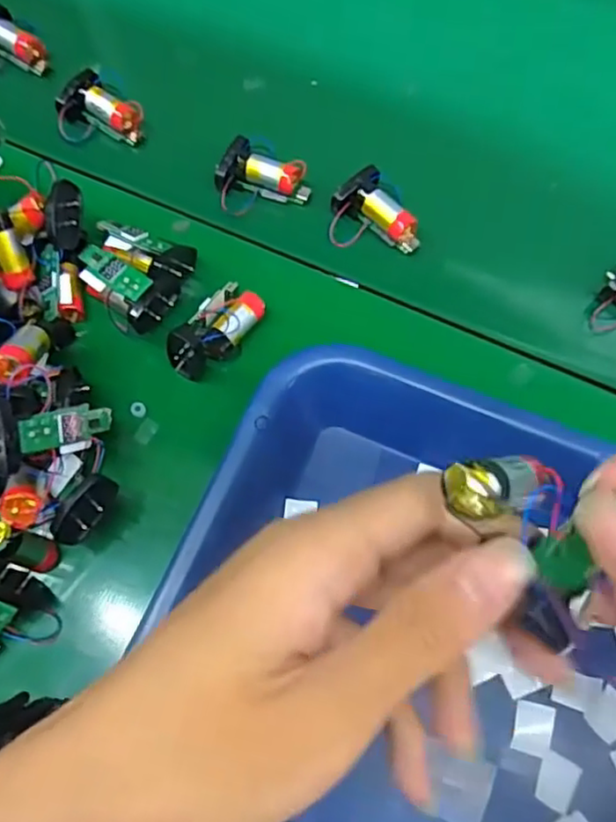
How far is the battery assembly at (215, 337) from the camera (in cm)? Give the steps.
Edges: (173, 369), (255, 292)
Physical size: about 5.7 cm
Apparent size = sqrt((255 - 173)^2 + (369 - 292)^2) = 112 px
Focal length: about 640 px
Depth = focal length * physical size / apparent size = 640 * 5.7 / 112 = 32.6 cm
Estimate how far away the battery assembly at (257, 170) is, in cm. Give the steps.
Edges: (215, 187), (311, 187)
Physical size: about 5.4 cm
Apparent size = 311 - 215 = 96 px
Depth = focal length * physical size / apparent size = 640 * 5.4 / 96 = 36.0 cm
